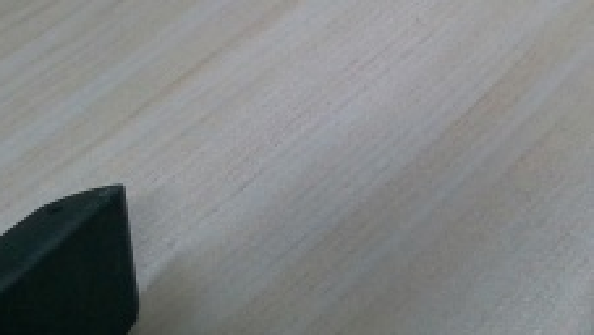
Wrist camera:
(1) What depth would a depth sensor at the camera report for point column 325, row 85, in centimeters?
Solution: 12.0
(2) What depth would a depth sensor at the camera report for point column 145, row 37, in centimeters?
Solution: 13.0
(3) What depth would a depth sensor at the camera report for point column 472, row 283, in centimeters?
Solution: 9.8
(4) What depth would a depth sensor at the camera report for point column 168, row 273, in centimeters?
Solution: 10.5
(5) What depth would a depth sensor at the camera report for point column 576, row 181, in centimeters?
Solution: 10.4
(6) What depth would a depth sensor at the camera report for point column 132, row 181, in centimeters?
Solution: 11.4
